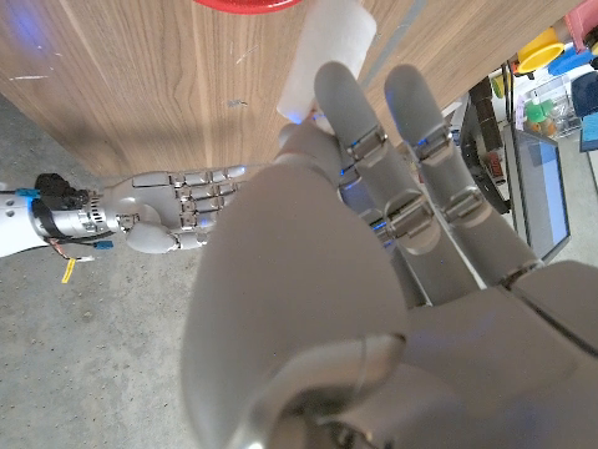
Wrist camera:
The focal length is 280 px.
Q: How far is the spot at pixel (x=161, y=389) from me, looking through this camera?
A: Roughly 79.3 centimeters.
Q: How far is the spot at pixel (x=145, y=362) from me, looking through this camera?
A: Roughly 79.8 centimeters.
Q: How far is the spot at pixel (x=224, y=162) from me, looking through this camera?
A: Roughly 68.6 centimeters.
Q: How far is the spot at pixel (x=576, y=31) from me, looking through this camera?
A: Roughly 46.6 centimeters.
